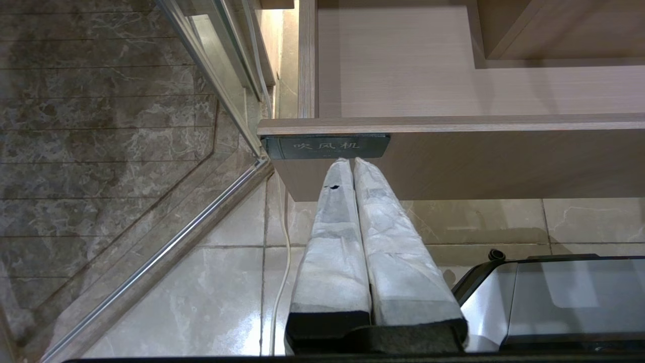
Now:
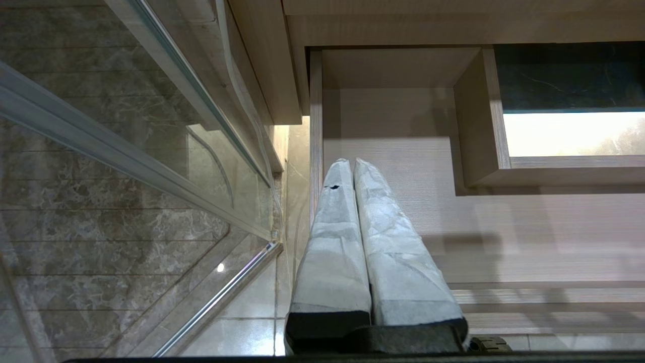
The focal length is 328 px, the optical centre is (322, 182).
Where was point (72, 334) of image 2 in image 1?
[33, 263]
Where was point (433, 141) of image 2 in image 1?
[447, 13]
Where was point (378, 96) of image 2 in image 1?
out of view
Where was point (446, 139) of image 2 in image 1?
[462, 8]
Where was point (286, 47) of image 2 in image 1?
out of view
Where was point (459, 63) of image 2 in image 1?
out of view
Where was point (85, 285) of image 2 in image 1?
[49, 209]
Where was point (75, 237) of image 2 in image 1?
[39, 159]
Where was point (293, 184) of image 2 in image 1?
[286, 103]
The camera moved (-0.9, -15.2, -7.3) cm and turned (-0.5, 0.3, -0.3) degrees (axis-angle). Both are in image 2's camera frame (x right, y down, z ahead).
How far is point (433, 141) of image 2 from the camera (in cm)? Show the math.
Same point in image 1: (447, 13)
Lens distortion: small
With the camera's turn undone = (447, 13) rotated by (0.5, -0.3, 0.3) degrees = (446, 10)
Shift in y = 10 − 141 = -131 px
Pixels from centre = 10 − 182 = -172 px
Depth = (focal length × move down − pixels from centre × move ahead) ÷ shift = (328 × (-15.2) − (-172) × (-7.3)) ÷ (-131) = (-4985.6 − 1255.6) ÷ (-131) = -6241.2 ÷ (-131) = 47.6 cm
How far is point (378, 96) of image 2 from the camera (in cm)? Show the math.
Same point in image 1: out of view, so can't triangulate
Depth ≈ 49.2 cm
